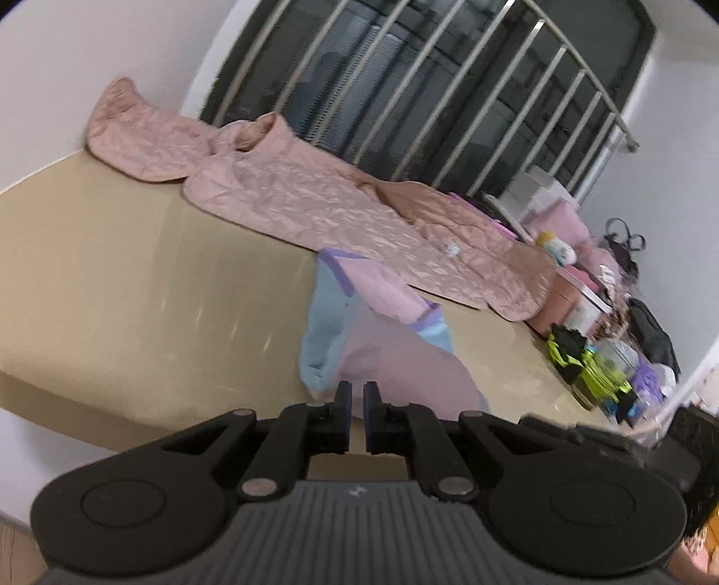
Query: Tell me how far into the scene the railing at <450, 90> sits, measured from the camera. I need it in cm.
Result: 81.1 centimeters.
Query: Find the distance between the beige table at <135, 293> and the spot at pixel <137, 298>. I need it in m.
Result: 0.005 meters.
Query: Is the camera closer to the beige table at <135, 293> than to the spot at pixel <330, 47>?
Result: Yes.
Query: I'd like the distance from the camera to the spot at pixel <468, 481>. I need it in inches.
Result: 2.3 inches.
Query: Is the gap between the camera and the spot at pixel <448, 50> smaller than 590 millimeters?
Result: No.
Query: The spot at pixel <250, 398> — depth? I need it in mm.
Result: 184 millimeters.
